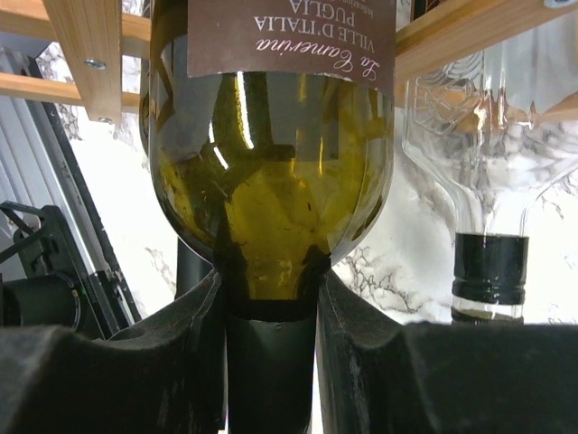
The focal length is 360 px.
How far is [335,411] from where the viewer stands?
0.264ft

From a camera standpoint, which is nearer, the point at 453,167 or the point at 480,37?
the point at 480,37

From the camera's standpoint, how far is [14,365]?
0.034 meters

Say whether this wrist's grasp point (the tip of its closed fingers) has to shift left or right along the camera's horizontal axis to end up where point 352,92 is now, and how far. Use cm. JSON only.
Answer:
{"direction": "right", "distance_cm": 2.1}

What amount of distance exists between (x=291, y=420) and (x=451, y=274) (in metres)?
0.165

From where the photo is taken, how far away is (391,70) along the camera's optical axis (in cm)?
10.1

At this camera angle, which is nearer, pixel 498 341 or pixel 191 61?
pixel 498 341

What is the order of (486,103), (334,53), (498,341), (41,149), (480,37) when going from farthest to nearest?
(41,149), (486,103), (480,37), (334,53), (498,341)

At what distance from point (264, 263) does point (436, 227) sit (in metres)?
0.173

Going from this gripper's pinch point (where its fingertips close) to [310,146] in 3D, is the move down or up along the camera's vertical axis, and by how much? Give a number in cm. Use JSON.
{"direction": "up", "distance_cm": 3.7}

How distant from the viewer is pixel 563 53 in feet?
0.429

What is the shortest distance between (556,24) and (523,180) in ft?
0.187

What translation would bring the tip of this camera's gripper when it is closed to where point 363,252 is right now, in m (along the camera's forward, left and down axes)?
(0.106, -0.057, 0.004)

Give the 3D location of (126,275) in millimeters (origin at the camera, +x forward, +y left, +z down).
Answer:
(333, 156, 53)

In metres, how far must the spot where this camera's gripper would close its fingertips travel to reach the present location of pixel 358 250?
0.120

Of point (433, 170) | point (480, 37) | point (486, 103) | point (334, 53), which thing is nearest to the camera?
point (334, 53)

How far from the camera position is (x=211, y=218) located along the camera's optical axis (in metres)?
0.095

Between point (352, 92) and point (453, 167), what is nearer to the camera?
point (352, 92)

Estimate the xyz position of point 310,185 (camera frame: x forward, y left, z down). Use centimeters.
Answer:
(9.0, -0.5, -0.9)

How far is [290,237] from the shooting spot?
0.316 ft

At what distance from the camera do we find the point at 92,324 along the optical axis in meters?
0.339

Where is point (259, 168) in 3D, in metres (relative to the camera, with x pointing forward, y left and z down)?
(0.086, 0.008, -0.012)

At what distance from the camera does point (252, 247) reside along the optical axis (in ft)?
0.320

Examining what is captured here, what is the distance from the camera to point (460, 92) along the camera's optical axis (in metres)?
0.144

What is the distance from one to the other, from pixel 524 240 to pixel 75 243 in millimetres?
383

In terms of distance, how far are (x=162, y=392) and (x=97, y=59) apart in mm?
127

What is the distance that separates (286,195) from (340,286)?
0.036 meters
